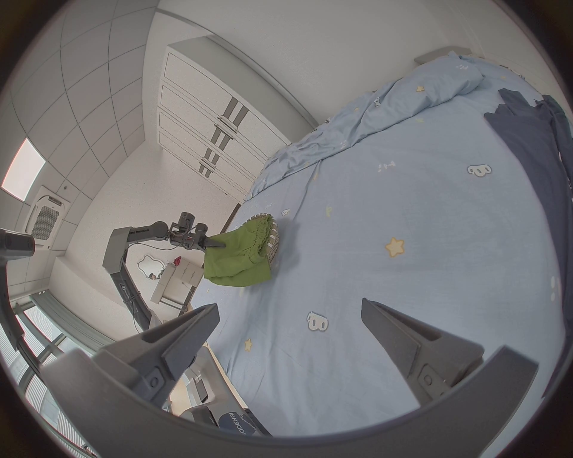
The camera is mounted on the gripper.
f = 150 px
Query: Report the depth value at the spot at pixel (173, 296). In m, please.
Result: About 2.71 metres.
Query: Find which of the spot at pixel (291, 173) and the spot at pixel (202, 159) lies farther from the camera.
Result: The spot at pixel (202, 159).
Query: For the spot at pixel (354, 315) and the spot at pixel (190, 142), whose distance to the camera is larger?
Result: The spot at pixel (190, 142).
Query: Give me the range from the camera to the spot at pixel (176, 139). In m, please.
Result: About 1.61 metres.
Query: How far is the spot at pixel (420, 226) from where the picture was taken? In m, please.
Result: About 0.22 metres.
